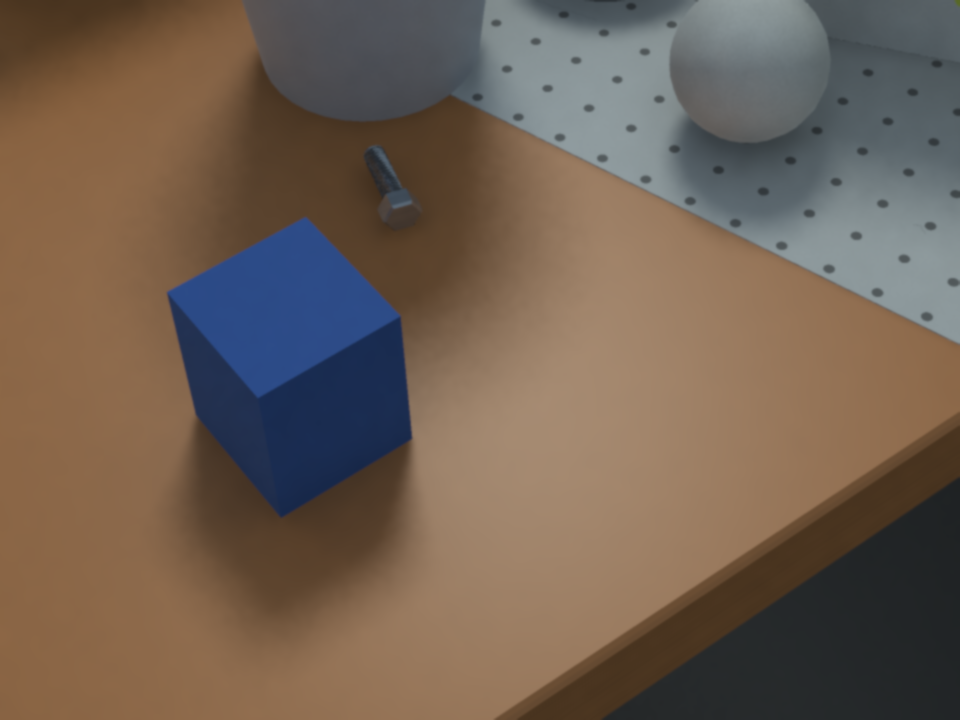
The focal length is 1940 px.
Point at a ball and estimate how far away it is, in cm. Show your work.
Position in the image: (749, 66)
Opposite edges: (670, 71), (828, 71)
Span in pixels = 828 − 670 = 158 px
Physical span ≈ 4.0 cm
Depth = focal length × physical span ÷ span in pixels = 1940 × 4.0 ÷ 158 = 49.1 cm
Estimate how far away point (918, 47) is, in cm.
53.1
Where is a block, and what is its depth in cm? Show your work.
Position in the image: (293, 364)
Opposite edges: (233, 257), (360, 469)
Span in pixels = √((360 − 233)² + (469 − 257)²) = 247 px
Physical span ≈ 5.8 cm
Depth = focal length × physical span ÷ span in pixels = 1940 × 5.8 ÷ 247 = 45.6 cm
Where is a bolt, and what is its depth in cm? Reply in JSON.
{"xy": [390, 189], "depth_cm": 49.9}
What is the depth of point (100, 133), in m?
0.525
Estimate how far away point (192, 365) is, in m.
0.442
